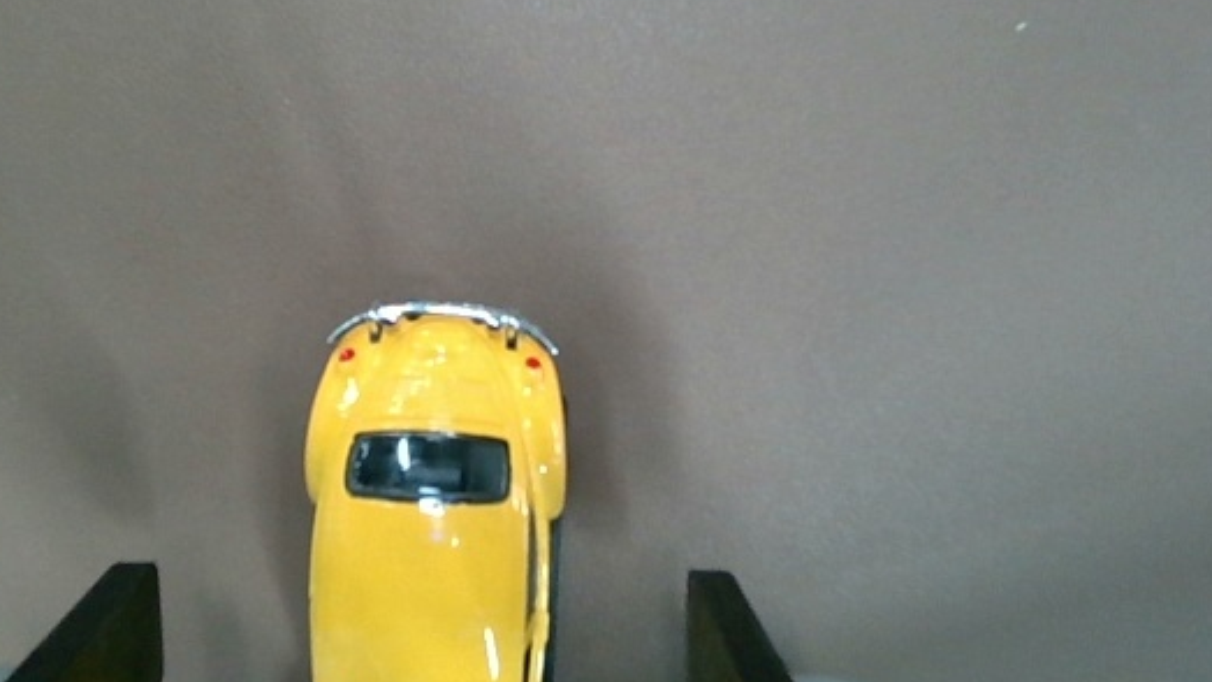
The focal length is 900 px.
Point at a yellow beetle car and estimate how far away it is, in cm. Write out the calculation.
Location: (434, 446)
Opposite edges: (311, 557), (555, 562)
Size in pixels = sqrt((555 - 311)^2 + (562 - 557)^2) = 244 px
Physical size ≈ 3.7 cm
Depth = focal length * physical size / size in pixels = 900 * 3.7 / 244 = 13.6 cm
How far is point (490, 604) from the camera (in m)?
0.133
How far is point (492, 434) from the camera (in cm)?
13.6
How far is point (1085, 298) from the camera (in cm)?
16.8
